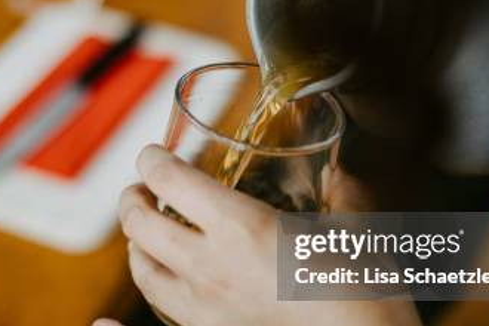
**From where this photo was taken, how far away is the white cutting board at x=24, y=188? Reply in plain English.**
The range from the camera to the white cutting board at x=24, y=188 is 751 mm.

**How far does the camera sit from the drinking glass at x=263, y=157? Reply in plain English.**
The camera sees the drinking glass at x=263, y=157 at a depth of 593 mm.

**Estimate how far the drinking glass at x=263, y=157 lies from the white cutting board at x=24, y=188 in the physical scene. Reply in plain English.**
Taking depth into account, the white cutting board at x=24, y=188 and the drinking glass at x=263, y=157 are 205 mm apart.

